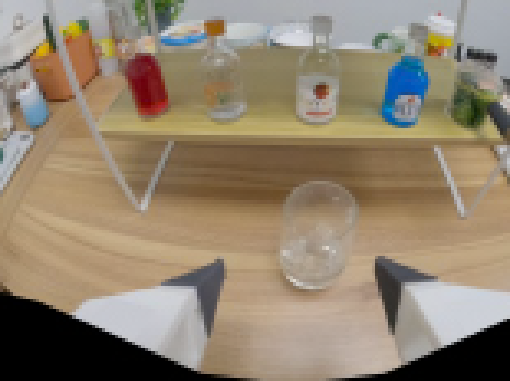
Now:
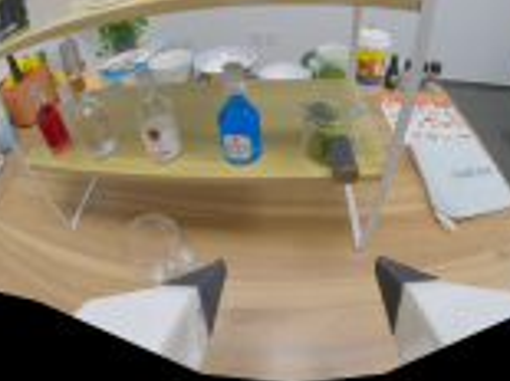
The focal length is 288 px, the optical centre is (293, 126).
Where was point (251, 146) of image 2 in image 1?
[419, 107]
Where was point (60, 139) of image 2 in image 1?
[156, 99]
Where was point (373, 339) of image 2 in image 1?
hidden
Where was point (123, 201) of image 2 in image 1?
[209, 178]
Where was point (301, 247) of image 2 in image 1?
[414, 218]
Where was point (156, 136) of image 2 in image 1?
[324, 92]
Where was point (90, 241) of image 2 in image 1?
[171, 225]
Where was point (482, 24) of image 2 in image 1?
[508, 20]
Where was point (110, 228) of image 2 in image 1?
[196, 208]
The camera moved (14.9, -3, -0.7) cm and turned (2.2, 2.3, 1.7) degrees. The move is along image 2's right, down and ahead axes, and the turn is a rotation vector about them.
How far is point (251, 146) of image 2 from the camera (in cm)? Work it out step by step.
Match in image 1: (419, 107)
Lens distortion: too large to triangulate
Depth by eye ≈ 26.9 cm
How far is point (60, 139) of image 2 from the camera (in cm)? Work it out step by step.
Match in image 1: (156, 99)
Lens distortion: too large to triangulate
Depth by eye ≈ 28.0 cm
